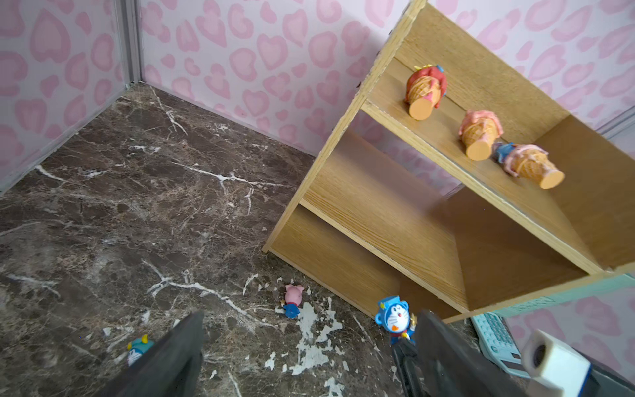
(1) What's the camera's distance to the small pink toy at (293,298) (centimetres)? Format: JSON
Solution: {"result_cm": 38.3}
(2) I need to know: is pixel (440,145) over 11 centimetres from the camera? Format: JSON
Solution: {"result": true}
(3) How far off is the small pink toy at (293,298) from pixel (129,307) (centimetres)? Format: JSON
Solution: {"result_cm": 23.2}
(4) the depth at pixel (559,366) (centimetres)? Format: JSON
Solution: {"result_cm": 15.7}
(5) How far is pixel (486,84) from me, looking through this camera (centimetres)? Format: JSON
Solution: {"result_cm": 37.1}
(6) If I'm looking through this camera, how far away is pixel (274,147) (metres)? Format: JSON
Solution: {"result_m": 0.629}
